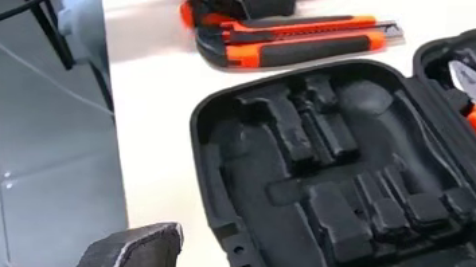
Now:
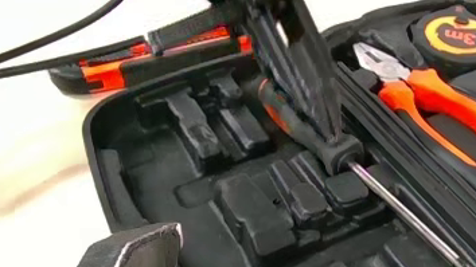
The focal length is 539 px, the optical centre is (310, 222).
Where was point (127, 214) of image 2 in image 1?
[223, 208]
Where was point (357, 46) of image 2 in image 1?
[452, 64]
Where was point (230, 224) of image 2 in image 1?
[313, 227]
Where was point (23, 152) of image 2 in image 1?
[133, 133]
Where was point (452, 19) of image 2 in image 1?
out of view
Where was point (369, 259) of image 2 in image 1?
out of view
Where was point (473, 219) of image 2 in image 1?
out of view
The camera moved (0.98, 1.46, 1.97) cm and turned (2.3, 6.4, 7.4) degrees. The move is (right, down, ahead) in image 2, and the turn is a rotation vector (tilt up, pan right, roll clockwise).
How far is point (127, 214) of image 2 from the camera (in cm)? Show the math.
Same point in image 1: (223, 208)
Lens distortion: small
Without the rotation = (223, 208) rotated by (-2.3, -6.4, -7.4) degrees = (160, 245)
Parallax in x = 160 - 127 = 33 px
Pixels from centre = 160 - 310 = -150 px
Depth = (focal length · move right - pixels from centre · move ahead) / parallax = (539 · 0.98 - (-150) · 1.97) / 33 = (528.22 - (-295.5)) / 33 = 823.72 / 33 = 25.0 cm
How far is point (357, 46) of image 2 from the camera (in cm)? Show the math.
Same point in image 1: (452, 64)
Lens distortion: small
Without the rotation = (452, 64) rotated by (-2.3, -6.4, -7.4) degrees = (369, 78)
Parallax in y = 78 - 46 = 32 px
Pixels from centre = 78 - 222 = -144 px
Depth = (focal length · move down - pixels from centre · move ahead) / parallax = (539 · 1.46 - (-144) · 1.97) / 32 = (786.94 - (-283.68)) / 32 = 1070.62 / 32 = 33.5 cm
